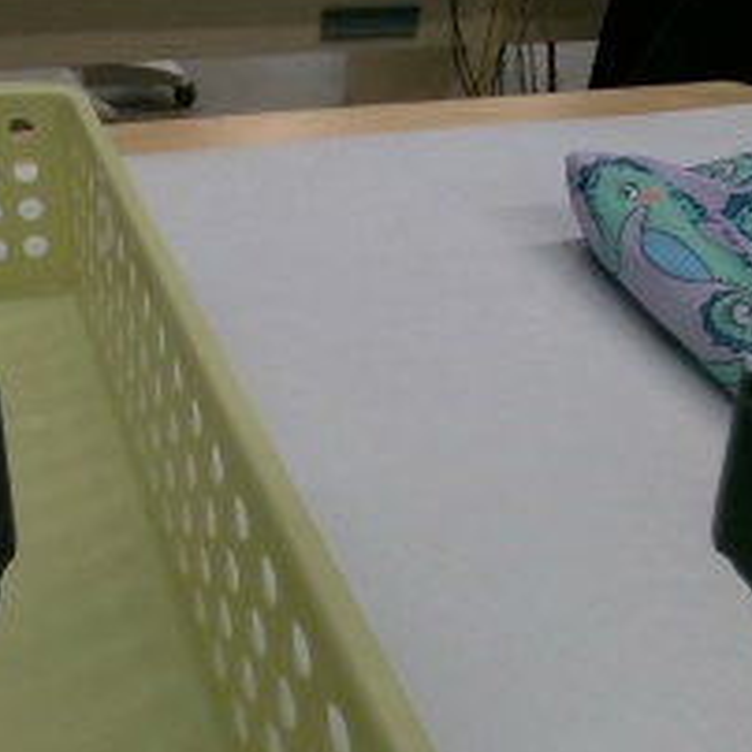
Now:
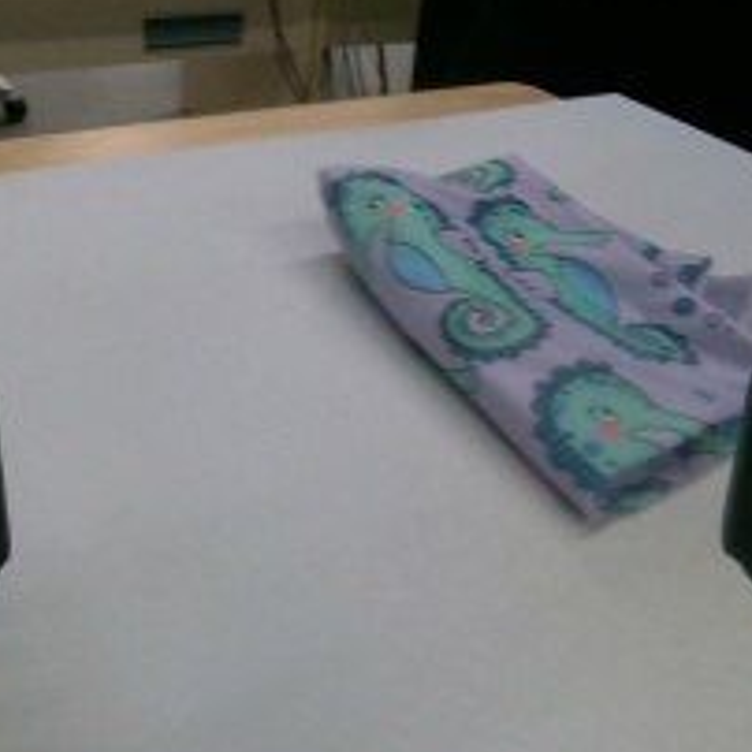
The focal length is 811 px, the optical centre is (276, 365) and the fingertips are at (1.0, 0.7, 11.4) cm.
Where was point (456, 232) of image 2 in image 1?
[714, 224]
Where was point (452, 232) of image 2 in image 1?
[710, 224]
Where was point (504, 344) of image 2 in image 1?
out of view
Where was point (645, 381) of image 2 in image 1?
out of view
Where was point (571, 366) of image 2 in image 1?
out of view
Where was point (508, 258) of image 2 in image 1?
out of view
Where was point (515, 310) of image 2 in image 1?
out of view
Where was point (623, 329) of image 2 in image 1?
out of view
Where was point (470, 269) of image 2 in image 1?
[733, 262]
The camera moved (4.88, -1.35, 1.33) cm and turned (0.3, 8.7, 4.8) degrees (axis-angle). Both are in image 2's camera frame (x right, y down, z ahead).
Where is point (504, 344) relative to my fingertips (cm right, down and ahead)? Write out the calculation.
In image 1: out of view, so can't triangulate
Estimated depth ≈ 30.1 cm
Right of the camera = (x − centre x) × depth ÷ focal length = (504 − 276) × 30.1 ÷ 811 = 8.5 cm
Down from the camera = (y − centre y) × depth ÷ focal length = (344 − 365) × 30.1 ÷ 811 = -0.8 cm
From the fingertips = (right, down, depth) − fingertips = (8.5, -0.8, 30.1) − (1.0, 0.7, 11.4) = (7.5, -1.5, 18.7) cm
If I closed now, would that point be between the fingertips? no
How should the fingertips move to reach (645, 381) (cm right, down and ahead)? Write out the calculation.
In image 1: out of view, so can't triangulate
Estimated depth ≈ 29.2 cm
Right of the camera = (x − centre x) × depth ÷ focal length = (645 − 276) × 29.2 ÷ 811 = 13.3 cm
Down from the camera = (y − centre y) × depth ÷ focal length = (381 − 365) × 29.2 ÷ 811 = 0.6 cm
From the fingertips = (right, down, depth) − fingertips = (13.3, 0.6, 29.2) − (1.0, 0.7, 11.4) = (12.3, -0.1, 17.8) cm
If I closed now, would that point be between the fingertips? no
